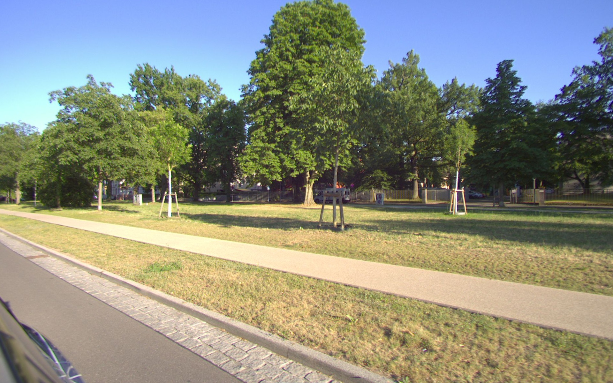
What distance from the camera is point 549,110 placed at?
4095 centimetres

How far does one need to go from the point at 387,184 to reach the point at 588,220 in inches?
1496

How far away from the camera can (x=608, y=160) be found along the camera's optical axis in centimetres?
3816

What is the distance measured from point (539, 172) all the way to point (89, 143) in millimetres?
34234

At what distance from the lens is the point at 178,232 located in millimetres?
11726

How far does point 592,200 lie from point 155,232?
44911 mm

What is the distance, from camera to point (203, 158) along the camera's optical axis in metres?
52.7

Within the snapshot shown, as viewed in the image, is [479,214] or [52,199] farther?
[52,199]

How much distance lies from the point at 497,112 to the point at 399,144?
85.6 feet

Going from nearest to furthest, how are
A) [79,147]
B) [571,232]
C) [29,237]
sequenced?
[571,232]
[29,237]
[79,147]

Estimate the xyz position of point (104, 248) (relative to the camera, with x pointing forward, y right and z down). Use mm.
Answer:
(9043, -5609, 1589)

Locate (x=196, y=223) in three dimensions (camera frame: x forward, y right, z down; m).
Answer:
(13.84, -4.58, 1.39)

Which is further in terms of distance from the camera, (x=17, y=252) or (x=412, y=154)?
(x=412, y=154)

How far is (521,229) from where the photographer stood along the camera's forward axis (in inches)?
423

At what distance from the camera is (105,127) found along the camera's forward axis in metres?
23.1

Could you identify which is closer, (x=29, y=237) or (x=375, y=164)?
(x=29, y=237)

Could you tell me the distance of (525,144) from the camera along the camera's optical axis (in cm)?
2264

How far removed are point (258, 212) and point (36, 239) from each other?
13.0 metres

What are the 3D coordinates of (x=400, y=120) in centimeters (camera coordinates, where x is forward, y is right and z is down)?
(986, 306, -209)

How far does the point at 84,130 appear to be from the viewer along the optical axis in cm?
2040

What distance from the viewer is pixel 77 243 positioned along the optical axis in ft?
33.1

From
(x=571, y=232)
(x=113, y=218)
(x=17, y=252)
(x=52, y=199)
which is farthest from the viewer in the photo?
(x=52, y=199)

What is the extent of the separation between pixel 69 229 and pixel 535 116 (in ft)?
94.4
